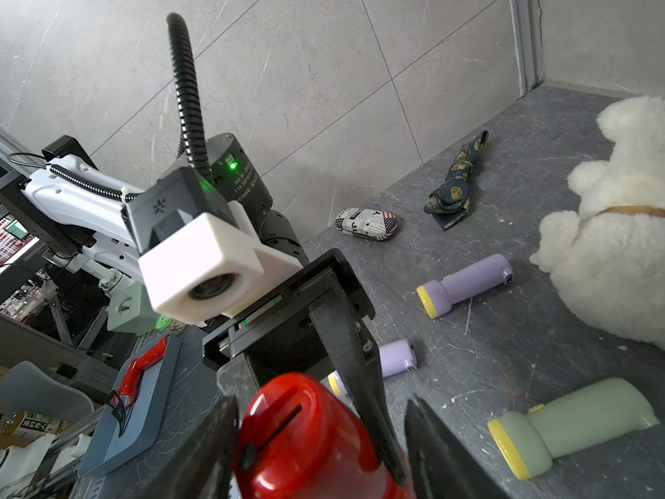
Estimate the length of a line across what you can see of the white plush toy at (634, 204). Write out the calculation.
Actual size ≈ 23.2 cm
Endpoints: (634, 98), (634, 339)
Size in pixels = 339 − 98 = 241 px
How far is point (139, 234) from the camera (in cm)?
9.6
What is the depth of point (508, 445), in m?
0.249
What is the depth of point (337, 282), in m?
0.152
